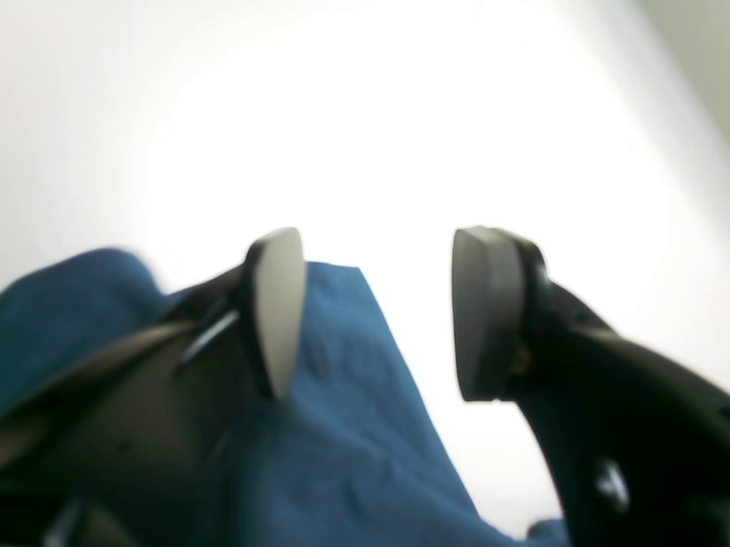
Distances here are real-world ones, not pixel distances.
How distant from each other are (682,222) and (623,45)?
0.668ft

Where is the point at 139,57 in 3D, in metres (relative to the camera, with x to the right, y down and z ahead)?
(-0.105, -0.102, 0.198)

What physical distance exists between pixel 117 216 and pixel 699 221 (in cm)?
56.8

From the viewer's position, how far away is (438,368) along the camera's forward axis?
0.241 m

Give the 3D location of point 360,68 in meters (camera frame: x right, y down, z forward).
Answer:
(-0.002, -0.127, 0.257)

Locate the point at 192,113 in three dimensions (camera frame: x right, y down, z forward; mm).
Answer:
(-84, -78, 205)

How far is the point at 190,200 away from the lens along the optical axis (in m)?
0.197

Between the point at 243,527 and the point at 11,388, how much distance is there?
0.107 meters

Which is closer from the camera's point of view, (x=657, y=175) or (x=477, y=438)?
(x=477, y=438)

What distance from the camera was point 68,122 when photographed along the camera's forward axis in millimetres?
181

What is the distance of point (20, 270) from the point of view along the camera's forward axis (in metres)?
0.164

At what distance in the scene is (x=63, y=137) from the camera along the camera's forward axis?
17.9 cm

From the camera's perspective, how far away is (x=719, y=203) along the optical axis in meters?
0.499

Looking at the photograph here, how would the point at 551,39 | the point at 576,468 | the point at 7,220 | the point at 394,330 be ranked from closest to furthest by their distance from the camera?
the point at 576,468, the point at 7,220, the point at 394,330, the point at 551,39

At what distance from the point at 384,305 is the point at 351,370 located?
4.0 centimetres

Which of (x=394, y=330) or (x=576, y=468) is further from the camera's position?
(x=394, y=330)

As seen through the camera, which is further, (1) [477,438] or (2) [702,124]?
(2) [702,124]

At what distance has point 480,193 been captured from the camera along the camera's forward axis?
285mm

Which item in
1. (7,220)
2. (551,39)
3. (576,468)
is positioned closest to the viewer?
(576,468)

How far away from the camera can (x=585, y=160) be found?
357 millimetres

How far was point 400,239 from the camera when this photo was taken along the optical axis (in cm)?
24.5

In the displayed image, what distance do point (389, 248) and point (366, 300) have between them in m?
0.036

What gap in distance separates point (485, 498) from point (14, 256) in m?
0.260
